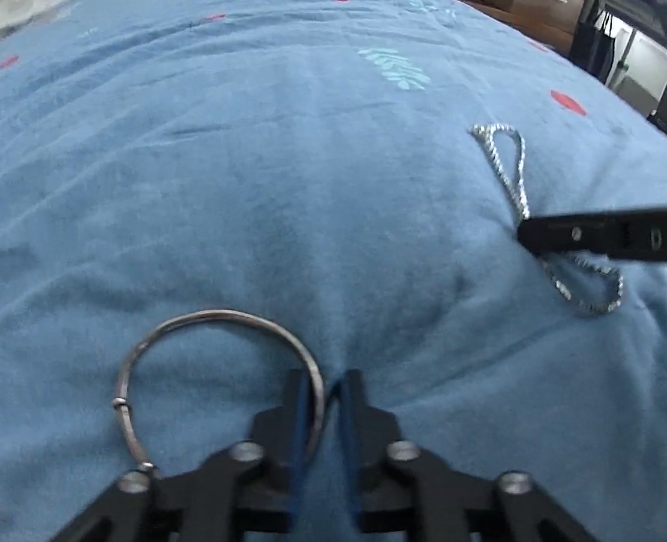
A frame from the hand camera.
Question: I'd like to know how much farther the spot at pixel 423,69 is than the spot at pixel 38,416 from where the camera is.
Answer: 19.3 cm

Question: Let me check the distance from the blue bedspread at 234,169 to the spot at pixel 38,416.
Answer: 13.4 cm

Question: Can you measure the spot at pixel 227,528 to the spot at pixel 465,9?
Answer: 84.1 cm

Question: Give me the depth of the blue bedspread at 234,169.
Answer: 16.2 cm

Question: Tell me if the spot at pixel 49,354 is nearer to the camera than 20 cm.
Answer: yes

